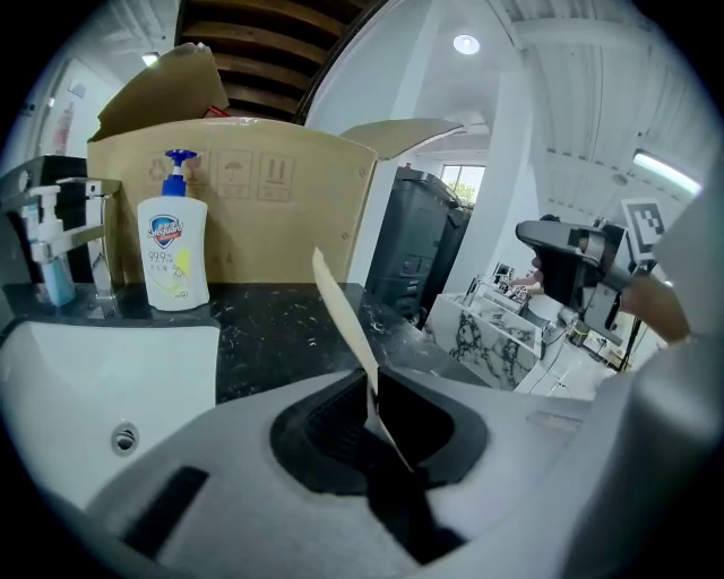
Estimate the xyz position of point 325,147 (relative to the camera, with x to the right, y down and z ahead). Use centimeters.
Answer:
(-6.3, -21.3, 21.3)

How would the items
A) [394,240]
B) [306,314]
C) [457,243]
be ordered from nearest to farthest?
[306,314]
[394,240]
[457,243]

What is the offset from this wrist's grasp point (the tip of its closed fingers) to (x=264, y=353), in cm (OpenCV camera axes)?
(-11.9, 1.8, 5.1)

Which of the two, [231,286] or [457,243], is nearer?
[231,286]

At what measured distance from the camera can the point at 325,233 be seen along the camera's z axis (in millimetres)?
304

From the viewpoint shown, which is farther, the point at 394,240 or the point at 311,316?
the point at 394,240

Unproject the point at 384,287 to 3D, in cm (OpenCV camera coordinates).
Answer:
(9.4, 0.4, 93.3)

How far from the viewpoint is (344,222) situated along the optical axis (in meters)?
0.31

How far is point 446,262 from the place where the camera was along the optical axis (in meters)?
1.31

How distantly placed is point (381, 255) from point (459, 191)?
5.72m

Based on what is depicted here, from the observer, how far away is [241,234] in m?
0.23

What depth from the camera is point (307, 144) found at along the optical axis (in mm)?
198

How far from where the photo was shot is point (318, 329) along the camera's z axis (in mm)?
226

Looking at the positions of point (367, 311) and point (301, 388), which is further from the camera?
point (367, 311)

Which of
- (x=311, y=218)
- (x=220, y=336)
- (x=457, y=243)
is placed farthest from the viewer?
(x=457, y=243)

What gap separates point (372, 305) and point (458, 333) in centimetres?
48.7

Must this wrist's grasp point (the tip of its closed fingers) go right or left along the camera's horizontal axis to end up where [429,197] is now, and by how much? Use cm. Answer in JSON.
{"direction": "right", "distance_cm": 32.9}

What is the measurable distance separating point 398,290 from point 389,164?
655 mm

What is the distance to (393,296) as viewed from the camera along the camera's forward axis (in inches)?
39.16

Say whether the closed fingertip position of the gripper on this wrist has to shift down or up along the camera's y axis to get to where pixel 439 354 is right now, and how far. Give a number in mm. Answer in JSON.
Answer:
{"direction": "down", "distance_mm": 48}

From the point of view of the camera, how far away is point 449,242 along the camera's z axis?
1279 millimetres

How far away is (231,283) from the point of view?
0.26m

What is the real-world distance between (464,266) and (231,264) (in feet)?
4.11

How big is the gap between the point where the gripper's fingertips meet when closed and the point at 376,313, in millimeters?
198

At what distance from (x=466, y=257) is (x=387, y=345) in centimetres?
111.6

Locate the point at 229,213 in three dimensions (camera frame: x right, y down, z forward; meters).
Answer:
(-0.205, -0.110, 0.201)

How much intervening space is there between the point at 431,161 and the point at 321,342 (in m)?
7.05
